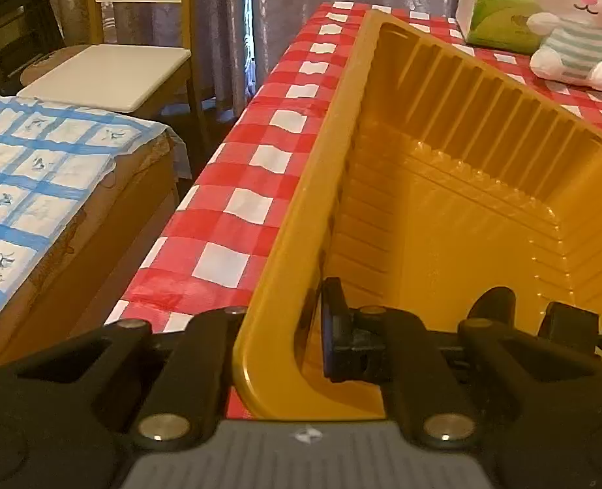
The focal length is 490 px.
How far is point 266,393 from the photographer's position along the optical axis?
0.10m

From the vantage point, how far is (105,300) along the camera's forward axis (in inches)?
33.43

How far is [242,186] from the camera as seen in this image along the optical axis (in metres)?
0.33

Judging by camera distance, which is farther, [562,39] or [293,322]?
[562,39]

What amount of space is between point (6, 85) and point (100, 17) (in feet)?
1.76

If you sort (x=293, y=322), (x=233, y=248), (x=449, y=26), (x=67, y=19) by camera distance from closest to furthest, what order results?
(x=293, y=322) → (x=233, y=248) → (x=449, y=26) → (x=67, y=19)

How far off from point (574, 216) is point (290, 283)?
267 mm

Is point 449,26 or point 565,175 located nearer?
point 565,175

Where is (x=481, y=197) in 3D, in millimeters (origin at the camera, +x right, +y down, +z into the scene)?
(119, -28, 305)

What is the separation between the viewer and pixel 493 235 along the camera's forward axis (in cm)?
28.4

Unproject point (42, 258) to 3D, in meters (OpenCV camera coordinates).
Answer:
(-0.387, 0.033, 0.658)

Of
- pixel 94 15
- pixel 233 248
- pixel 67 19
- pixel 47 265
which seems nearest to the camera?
pixel 233 248

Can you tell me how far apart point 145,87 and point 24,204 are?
0.56 metres

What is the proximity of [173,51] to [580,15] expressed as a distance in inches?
47.10

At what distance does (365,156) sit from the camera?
28.5cm

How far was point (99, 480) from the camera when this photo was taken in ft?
0.17

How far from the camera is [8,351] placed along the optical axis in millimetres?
600

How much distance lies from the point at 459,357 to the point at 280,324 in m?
0.04

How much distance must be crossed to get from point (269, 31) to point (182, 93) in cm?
39.6

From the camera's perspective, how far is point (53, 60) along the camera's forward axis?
162.3cm

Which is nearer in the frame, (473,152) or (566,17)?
(473,152)

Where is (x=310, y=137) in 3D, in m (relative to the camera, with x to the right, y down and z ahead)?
(0.007, -0.084, 0.377)

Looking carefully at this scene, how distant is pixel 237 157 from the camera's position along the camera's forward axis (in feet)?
1.17
